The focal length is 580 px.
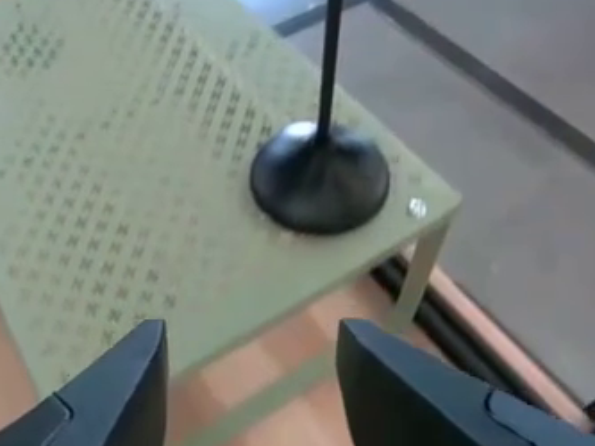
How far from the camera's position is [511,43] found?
190.2cm

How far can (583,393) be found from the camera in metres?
1.244

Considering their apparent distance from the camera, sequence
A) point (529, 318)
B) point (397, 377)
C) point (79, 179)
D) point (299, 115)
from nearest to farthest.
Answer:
1. point (397, 377)
2. point (79, 179)
3. point (299, 115)
4. point (529, 318)

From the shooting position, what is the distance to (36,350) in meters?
0.235

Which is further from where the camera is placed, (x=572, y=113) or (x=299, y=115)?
(x=572, y=113)

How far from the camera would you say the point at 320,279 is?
0.867 feet

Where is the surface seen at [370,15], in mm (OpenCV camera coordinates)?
(227, -672, 1985)

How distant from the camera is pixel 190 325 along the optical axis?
0.807 ft

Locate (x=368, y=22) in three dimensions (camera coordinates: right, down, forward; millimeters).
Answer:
(219, -641, 1959)

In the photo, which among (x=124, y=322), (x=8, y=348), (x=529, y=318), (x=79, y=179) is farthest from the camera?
(x=529, y=318)

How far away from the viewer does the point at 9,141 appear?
30.9 cm

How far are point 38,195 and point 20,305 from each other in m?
0.065

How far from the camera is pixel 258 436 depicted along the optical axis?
1.152ft

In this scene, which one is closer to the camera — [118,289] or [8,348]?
[118,289]

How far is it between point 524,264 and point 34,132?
1299 mm

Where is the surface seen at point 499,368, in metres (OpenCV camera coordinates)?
(0.121, 0.089, 0.374)

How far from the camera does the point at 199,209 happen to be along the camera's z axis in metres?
0.285

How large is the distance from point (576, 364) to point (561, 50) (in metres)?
1.027

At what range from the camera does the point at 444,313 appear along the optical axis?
1.301 feet

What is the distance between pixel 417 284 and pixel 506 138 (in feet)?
4.579

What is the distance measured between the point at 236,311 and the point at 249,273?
0.020 meters

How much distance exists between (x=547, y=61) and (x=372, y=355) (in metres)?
1.968

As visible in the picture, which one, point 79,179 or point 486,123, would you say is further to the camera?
point 486,123
